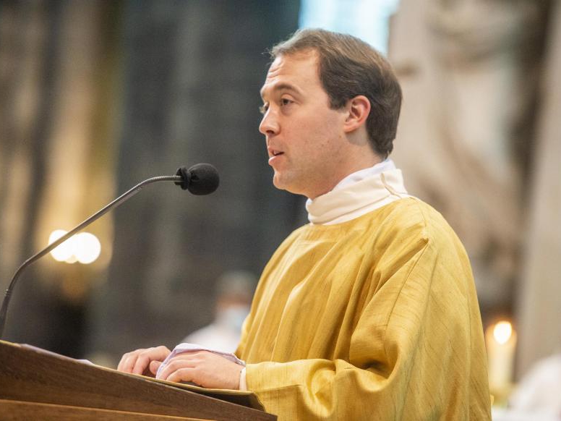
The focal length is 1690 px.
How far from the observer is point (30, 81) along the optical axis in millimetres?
25436

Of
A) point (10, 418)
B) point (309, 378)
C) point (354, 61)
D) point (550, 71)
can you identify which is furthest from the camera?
point (550, 71)

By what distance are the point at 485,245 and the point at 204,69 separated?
393 inches

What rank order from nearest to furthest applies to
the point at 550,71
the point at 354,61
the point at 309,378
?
the point at 309,378, the point at 354,61, the point at 550,71

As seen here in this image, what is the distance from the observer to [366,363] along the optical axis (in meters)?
4.39

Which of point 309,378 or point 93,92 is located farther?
point 93,92

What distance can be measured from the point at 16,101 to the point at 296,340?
2109 cm

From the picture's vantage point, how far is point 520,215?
13900mm

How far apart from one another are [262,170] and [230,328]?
7250mm

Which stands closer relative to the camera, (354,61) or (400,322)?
(400,322)

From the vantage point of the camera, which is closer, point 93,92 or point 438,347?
point 438,347

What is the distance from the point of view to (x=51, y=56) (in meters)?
25.6

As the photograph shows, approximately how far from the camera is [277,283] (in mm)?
5418

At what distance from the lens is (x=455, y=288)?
468cm

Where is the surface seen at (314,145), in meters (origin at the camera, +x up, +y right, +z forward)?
(0.20, 0.10, 5.22)

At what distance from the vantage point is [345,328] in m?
4.66

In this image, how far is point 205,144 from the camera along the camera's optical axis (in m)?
22.8

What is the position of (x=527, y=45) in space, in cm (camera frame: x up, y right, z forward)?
(138, 206, 1417)

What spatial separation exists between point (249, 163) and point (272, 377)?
1878 centimetres

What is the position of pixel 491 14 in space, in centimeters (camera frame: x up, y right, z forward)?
(162, 175, 1402)

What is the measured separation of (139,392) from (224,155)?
758 inches

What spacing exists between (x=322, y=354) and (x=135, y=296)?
58.4 ft

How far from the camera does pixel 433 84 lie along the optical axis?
47.0 ft
